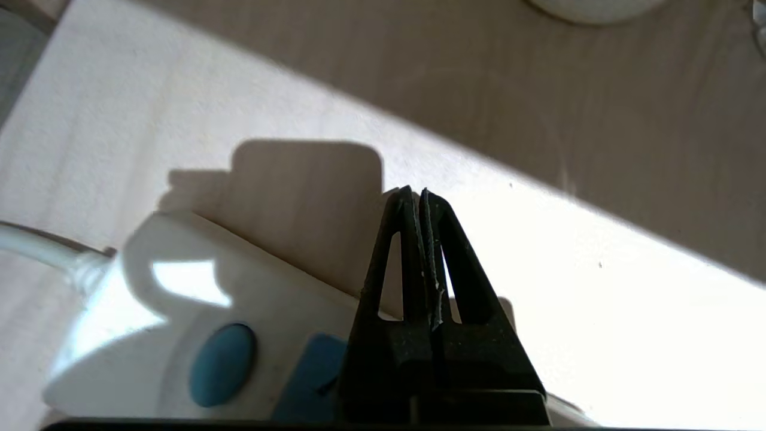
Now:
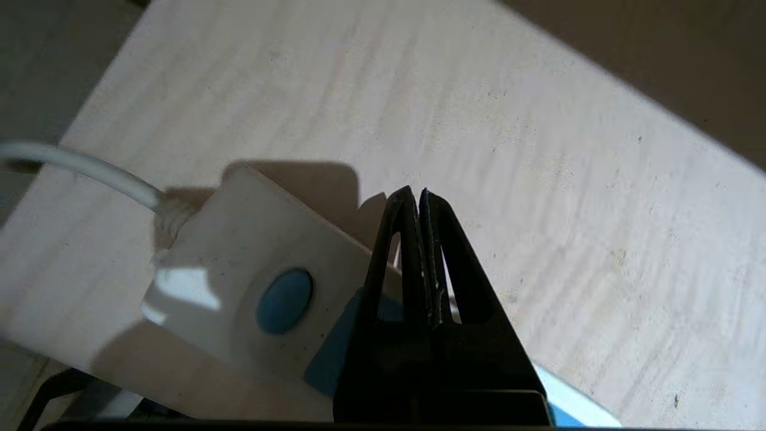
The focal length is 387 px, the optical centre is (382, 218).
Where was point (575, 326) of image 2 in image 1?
out of view
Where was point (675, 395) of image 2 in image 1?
out of view
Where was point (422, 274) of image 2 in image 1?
on the gripper
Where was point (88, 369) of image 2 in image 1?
out of view
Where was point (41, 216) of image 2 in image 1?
out of view
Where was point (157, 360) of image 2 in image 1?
out of view
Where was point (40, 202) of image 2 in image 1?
out of view
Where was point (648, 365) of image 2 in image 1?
out of view
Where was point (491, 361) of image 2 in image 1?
on the gripper
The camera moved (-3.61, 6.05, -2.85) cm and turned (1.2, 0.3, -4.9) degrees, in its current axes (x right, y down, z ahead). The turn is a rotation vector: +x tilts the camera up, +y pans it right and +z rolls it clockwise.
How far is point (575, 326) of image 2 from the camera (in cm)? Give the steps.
In image 1: out of view, so can't triangulate
Depth by eye ≈ 14.6 cm
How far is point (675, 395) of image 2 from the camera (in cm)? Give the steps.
In image 1: out of view, so can't triangulate
Depth by eye ≈ 15.0 cm
